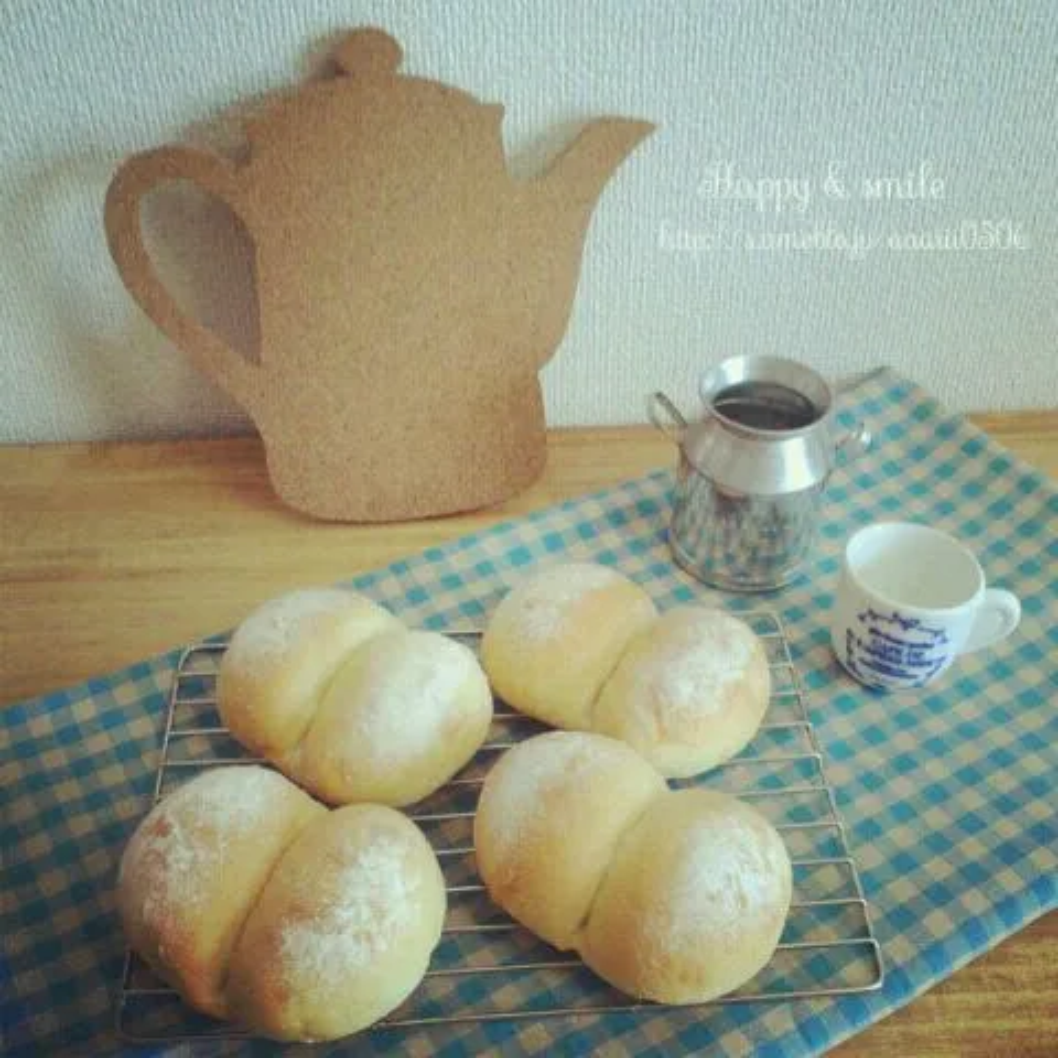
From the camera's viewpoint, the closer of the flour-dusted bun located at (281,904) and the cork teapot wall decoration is the flour-dusted bun.
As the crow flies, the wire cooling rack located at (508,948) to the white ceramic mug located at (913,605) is 20 centimetres.
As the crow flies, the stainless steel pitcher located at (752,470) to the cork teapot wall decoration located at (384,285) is 16 centimetres.
